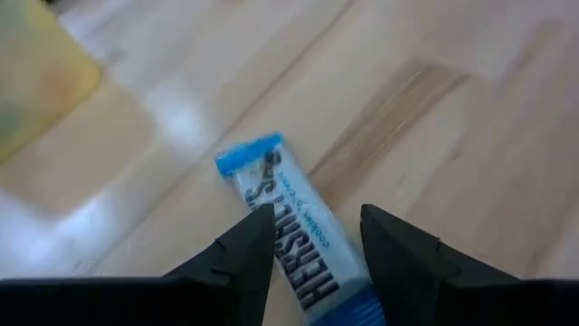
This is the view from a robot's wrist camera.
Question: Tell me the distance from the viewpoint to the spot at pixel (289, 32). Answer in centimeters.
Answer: 19.0 cm

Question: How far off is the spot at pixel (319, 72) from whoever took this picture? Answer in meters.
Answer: 0.163 m

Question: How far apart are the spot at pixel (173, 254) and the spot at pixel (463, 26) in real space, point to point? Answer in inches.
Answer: 7.2 in

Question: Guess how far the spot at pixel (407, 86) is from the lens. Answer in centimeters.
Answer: 14.3 cm

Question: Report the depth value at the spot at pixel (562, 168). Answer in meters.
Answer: 0.105 m

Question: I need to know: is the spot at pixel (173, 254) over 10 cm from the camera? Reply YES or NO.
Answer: YES

